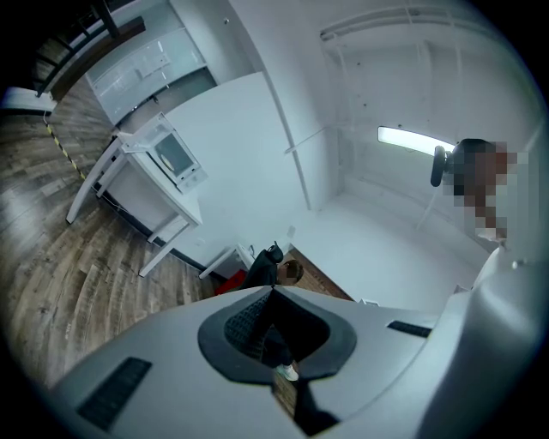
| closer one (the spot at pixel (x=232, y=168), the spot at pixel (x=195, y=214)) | The spot at pixel (x=195, y=214). |
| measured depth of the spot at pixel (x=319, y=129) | 1.7 m. |
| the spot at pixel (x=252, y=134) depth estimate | 1.3 m. |
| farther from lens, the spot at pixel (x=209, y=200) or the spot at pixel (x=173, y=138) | The spot at pixel (x=209, y=200). |
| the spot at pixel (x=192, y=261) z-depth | 1.7 m. |
